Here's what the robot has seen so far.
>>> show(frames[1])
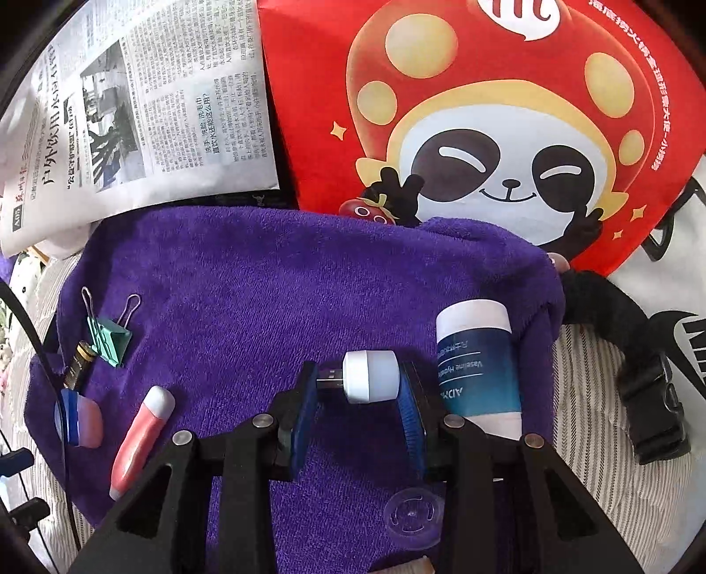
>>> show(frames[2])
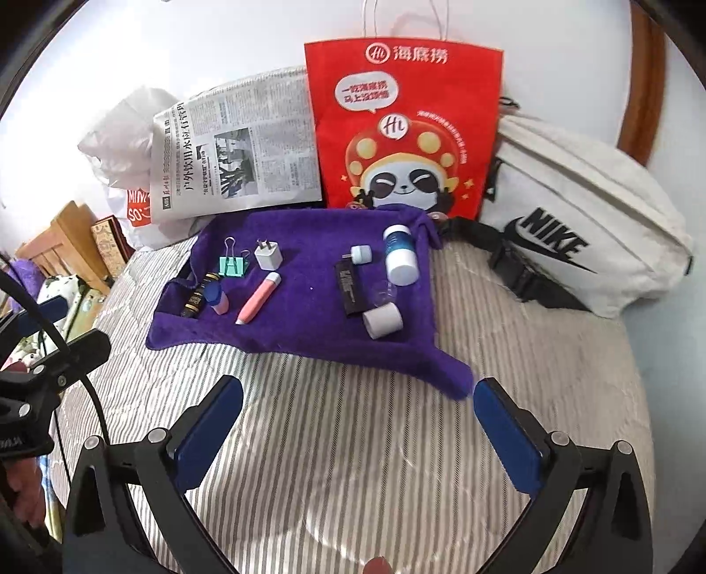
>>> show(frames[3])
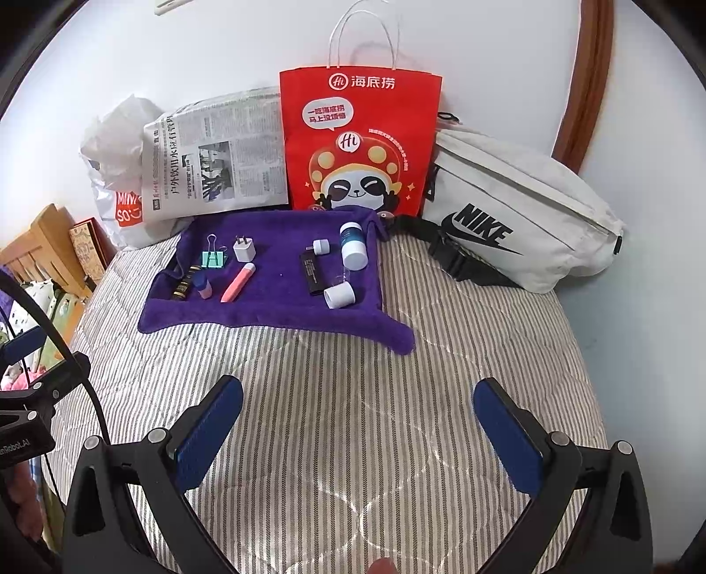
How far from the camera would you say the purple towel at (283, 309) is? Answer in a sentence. Its depth is about 0.31 m.
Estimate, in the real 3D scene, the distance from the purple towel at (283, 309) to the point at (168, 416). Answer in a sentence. I get 0.20 m.
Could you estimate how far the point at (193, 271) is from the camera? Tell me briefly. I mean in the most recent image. 0.38 m or so.
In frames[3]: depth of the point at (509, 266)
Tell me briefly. About 0.37 m from the camera.
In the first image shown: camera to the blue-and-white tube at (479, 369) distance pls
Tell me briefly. Around 0.09 m.
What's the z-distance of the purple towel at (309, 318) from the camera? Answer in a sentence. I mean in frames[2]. The depth is 0.30 m.
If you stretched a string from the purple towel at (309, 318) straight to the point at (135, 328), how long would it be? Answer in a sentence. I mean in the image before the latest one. They're about 0.29 m apart.
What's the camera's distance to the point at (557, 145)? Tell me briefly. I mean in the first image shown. 0.08 m, roughly.
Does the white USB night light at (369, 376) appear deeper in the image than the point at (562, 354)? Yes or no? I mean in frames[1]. no
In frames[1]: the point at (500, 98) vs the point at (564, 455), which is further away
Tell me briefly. The point at (564, 455).
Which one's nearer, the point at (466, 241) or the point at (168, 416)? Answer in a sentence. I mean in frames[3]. It's the point at (168, 416).
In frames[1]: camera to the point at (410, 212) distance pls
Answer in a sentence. It's 0.13 m away.
